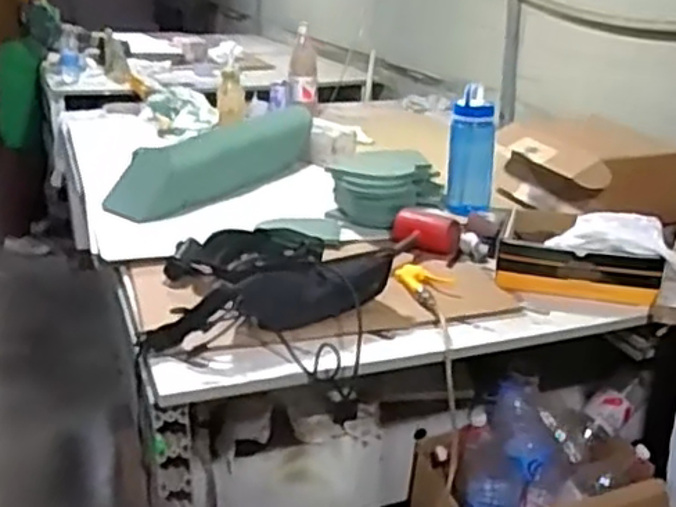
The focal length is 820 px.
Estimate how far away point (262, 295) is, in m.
1.384
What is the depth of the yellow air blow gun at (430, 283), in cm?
149.5
